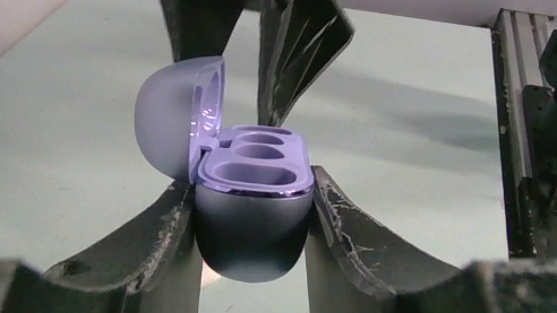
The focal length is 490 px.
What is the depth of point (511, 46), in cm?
73.3
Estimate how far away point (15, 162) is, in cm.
56.6
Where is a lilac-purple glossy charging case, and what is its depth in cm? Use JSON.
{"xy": [241, 162], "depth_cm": 11.5}
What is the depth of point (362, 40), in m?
0.752
